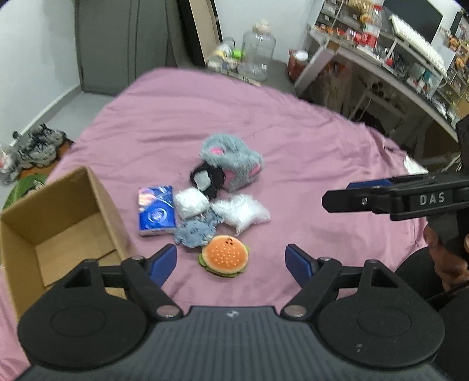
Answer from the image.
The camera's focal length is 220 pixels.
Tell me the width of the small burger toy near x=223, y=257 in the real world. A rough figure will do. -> 6 centimetres.
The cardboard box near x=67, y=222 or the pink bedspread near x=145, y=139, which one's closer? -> The cardboard box.
